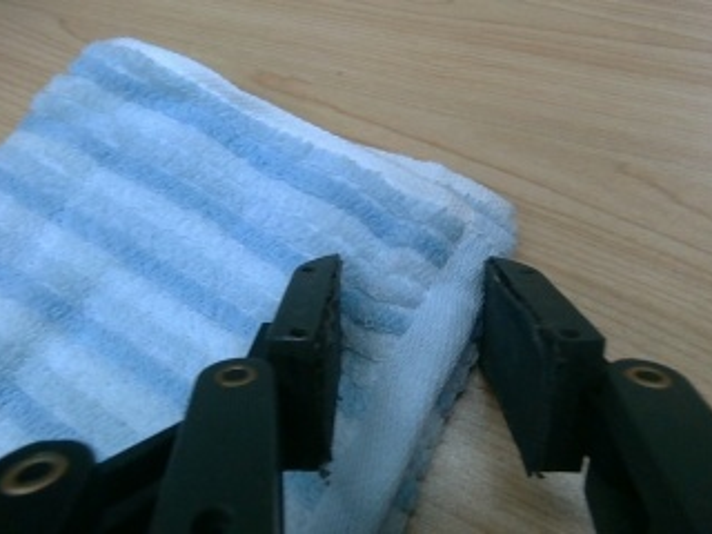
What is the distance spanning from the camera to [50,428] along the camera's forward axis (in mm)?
92

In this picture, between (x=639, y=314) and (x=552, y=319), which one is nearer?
(x=552, y=319)

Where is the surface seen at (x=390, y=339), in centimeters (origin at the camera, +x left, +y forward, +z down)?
(-0.6, 8.7, 1.3)

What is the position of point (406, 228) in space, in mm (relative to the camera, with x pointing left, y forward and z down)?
(-10, 91, -7)

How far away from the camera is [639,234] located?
117 mm

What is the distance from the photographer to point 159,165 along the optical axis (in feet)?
0.384

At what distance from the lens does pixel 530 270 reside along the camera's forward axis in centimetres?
8.6

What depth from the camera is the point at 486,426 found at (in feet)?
0.329

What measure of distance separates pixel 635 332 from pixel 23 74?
0.210 meters

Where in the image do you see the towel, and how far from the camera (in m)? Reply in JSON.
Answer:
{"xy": [125, 201], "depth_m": 0.115}

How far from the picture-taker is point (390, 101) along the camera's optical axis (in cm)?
14.8

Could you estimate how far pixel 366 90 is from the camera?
0.496 ft

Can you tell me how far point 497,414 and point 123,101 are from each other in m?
0.117

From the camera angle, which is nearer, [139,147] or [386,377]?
[386,377]

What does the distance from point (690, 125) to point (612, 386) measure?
0.347ft

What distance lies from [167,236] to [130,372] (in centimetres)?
3.1

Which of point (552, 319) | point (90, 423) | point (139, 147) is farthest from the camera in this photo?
point (139, 147)

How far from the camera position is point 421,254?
0.090 m
